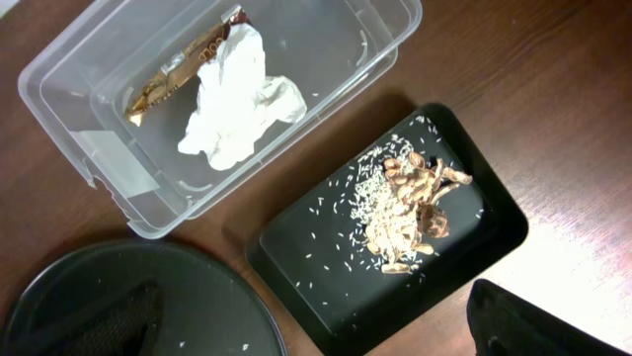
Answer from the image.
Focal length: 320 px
- Want to know: the white tissue or the black tray at <376, 301>, nearer the gripper tips?
= white tissue
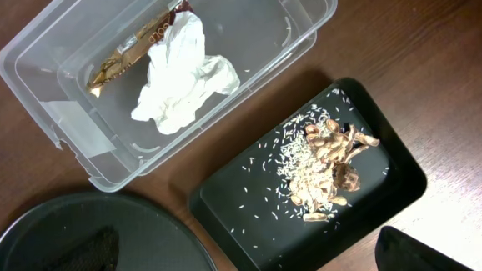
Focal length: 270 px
- Want to know: the white tissue or the black tray at <298, 245>, nearer the gripper tips?
= white tissue
